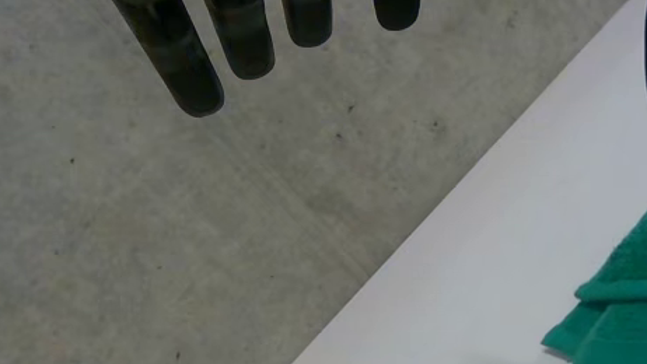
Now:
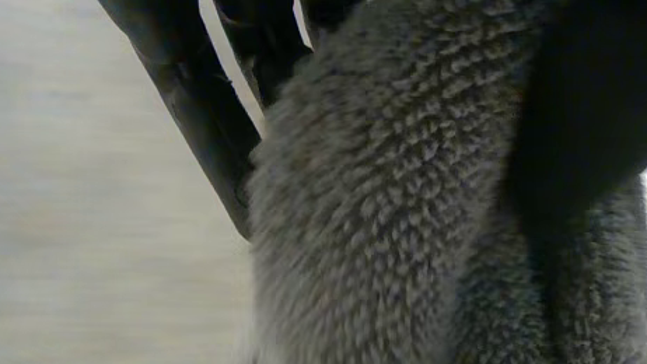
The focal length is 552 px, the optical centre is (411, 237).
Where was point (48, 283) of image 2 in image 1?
out of view
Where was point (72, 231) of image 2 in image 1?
out of view
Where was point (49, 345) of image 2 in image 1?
out of view
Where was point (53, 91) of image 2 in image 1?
out of view
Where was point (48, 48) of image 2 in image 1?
out of view
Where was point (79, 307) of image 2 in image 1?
out of view
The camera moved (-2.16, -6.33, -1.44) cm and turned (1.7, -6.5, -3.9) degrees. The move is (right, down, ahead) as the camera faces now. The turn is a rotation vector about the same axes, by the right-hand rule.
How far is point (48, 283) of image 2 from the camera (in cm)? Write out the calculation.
Match in image 1: out of view, so can't triangulate
Depth by eye ≈ 56.7 cm
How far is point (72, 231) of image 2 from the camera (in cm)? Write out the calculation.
Match in image 1: out of view, so can't triangulate
Depth by eye ≈ 57.6 cm
